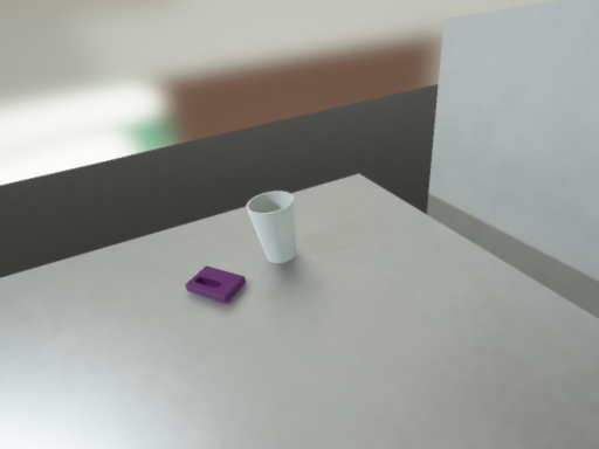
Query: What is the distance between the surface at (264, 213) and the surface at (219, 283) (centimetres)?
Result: 13.1
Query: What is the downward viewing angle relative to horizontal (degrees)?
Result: 31
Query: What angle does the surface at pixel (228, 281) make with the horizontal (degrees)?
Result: 1
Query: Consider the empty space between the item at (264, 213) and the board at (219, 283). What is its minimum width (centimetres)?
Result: 5.5
